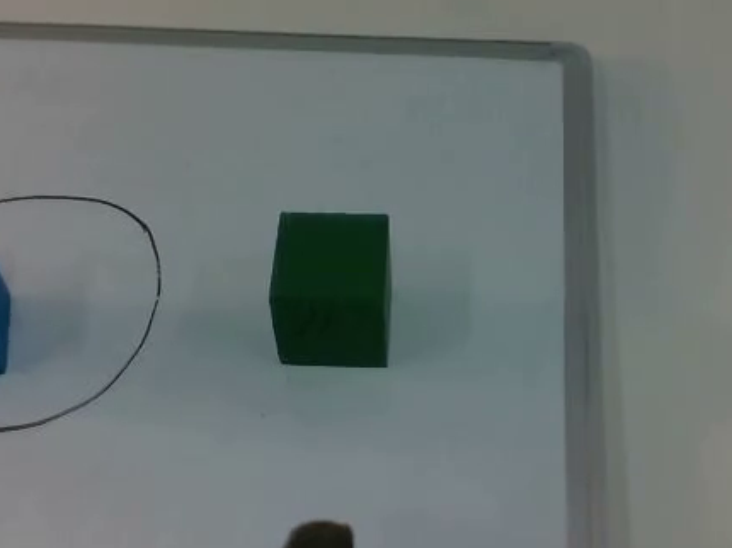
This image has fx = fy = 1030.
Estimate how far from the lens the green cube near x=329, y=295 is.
Roughly 42.8 cm.
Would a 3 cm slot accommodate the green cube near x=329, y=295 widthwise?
No.
